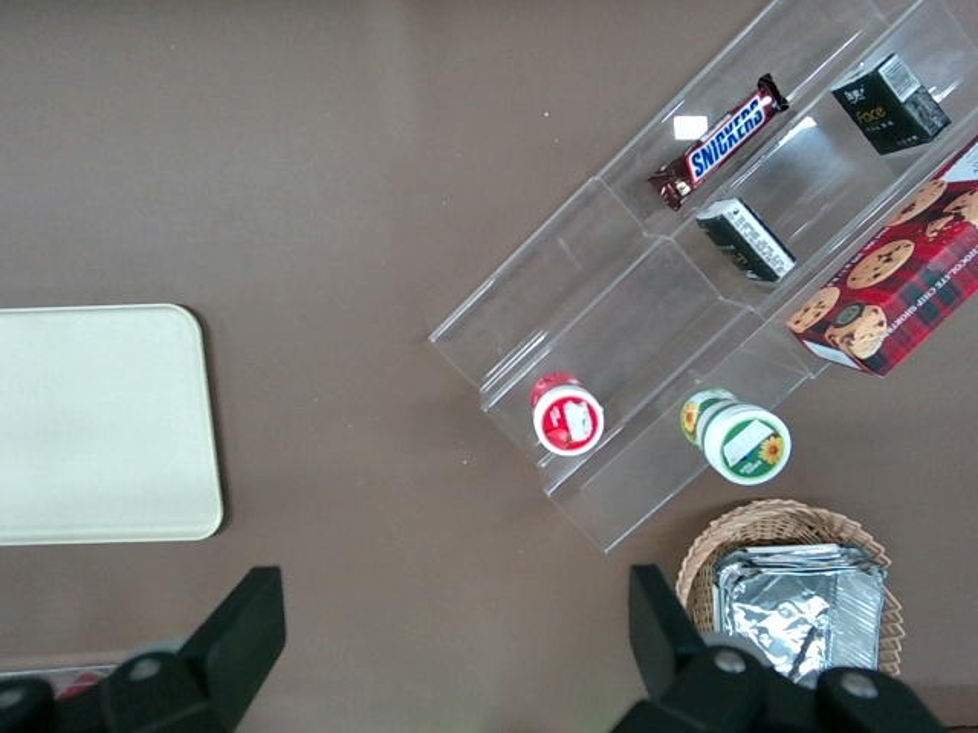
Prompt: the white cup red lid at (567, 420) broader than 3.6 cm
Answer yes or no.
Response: Yes

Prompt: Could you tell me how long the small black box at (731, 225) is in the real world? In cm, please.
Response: 8 cm

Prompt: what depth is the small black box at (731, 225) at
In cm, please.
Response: 46 cm

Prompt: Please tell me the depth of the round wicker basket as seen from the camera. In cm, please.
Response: 63 cm

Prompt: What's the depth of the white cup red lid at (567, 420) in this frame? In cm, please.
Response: 42 cm

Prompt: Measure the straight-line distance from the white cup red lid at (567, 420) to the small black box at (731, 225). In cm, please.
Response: 20 cm

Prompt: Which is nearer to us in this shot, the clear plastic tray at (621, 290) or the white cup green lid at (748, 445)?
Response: The white cup green lid

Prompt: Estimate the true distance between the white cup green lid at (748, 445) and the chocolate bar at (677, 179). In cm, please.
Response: 24 cm

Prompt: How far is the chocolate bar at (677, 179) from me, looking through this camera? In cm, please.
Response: 50 cm

